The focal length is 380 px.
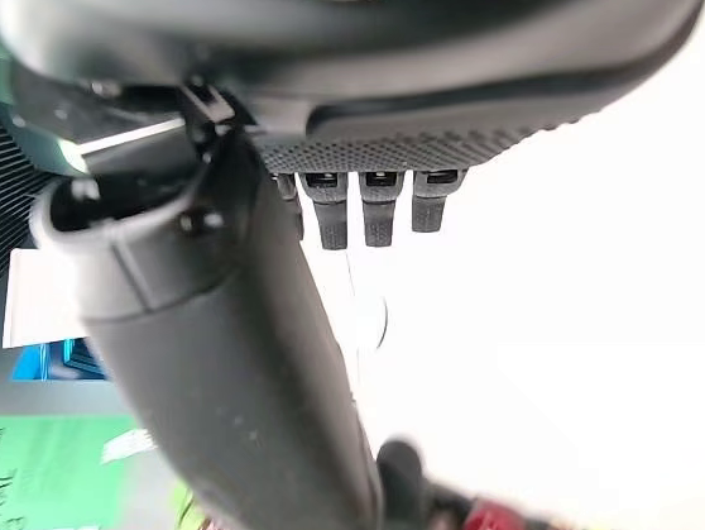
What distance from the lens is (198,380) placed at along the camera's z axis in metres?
0.060

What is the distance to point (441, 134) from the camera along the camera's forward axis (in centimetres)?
7.1

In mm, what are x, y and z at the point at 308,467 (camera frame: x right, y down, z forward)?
(-9, 41, 75)

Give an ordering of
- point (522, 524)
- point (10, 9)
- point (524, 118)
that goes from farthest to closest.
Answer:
1. point (522, 524)
2. point (524, 118)
3. point (10, 9)

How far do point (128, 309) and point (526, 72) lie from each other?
0.063m

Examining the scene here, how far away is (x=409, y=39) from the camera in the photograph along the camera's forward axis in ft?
0.149

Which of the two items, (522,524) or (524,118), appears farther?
(522,524)

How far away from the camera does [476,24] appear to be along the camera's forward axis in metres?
0.045

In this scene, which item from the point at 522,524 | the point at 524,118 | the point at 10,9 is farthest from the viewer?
the point at 522,524

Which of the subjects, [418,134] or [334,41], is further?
[418,134]

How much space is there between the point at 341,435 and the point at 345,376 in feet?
0.040

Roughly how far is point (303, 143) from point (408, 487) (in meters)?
0.121

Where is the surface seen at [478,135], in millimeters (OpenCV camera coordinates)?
(23, -23, 70)

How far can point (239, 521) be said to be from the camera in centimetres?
7.8

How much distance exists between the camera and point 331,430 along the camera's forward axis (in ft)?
0.247

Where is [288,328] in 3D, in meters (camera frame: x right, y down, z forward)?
(-0.011, 0.011, 0.063)

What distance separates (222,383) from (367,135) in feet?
0.157

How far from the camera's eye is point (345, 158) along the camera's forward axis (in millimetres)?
86

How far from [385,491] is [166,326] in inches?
4.27

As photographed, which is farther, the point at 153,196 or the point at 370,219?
the point at 370,219

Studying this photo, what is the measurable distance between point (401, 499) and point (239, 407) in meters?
0.094

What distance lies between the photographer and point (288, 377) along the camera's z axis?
0.065 metres

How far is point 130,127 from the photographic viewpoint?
0.051 metres
